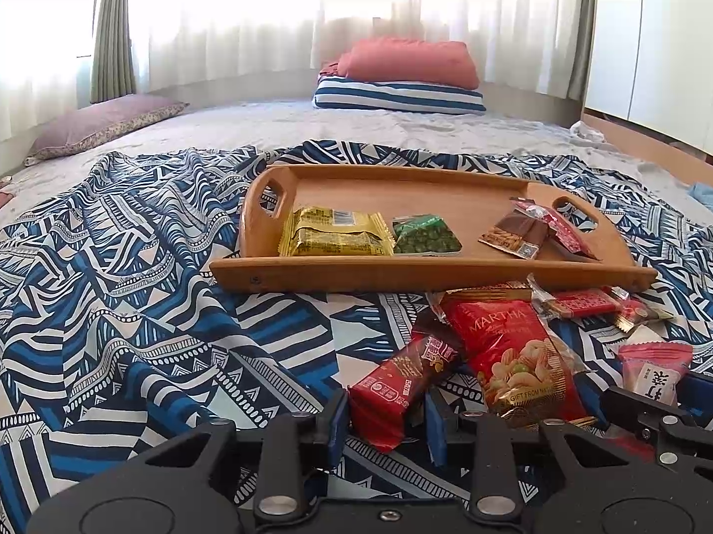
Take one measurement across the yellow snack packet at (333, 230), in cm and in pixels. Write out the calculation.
Actual span ≈ 8.5 cm
Edge pixels: (282, 231), (389, 230)
Span in pixels = √((389 − 282)² + (231 − 230)²) = 107 px
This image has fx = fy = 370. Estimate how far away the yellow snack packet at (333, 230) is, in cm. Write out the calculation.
Depth = focal length × actual span / span in pixels = 370 × 8.5 / 107 = 29.4 cm
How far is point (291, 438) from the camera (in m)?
0.086
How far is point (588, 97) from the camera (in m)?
1.338
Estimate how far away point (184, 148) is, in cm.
65.4
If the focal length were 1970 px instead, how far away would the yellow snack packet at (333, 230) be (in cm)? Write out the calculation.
Depth = focal length × actual span / span in pixels = 1970 × 8.5 / 107 = 156.5 cm
